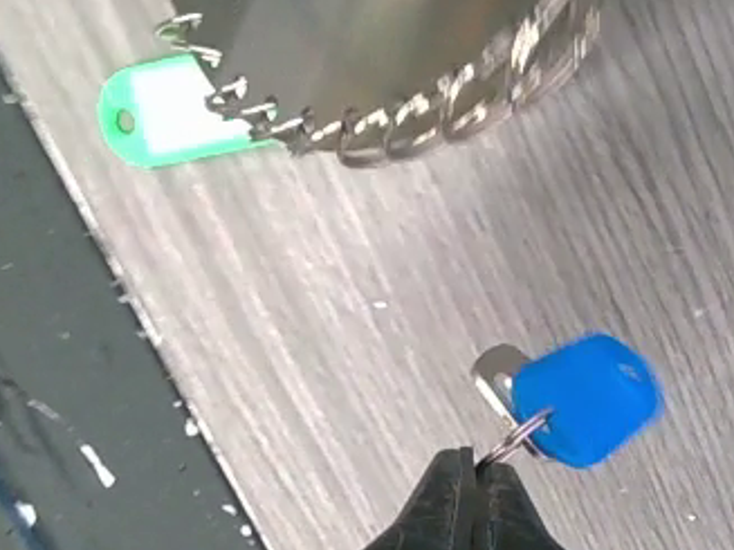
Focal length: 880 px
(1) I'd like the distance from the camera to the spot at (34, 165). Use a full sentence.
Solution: The camera is separated from the spot at (34, 165) by 22.5 cm.
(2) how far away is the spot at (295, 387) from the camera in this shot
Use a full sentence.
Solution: The z-distance from the camera to the spot at (295, 387) is 22.2 cm.
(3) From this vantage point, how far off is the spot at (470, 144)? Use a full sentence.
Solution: The spot at (470, 144) sits 20.0 cm from the camera.
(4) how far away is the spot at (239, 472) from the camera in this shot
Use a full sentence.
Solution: Along the camera's viewing axis, the spot at (239, 472) is 23.0 cm out.
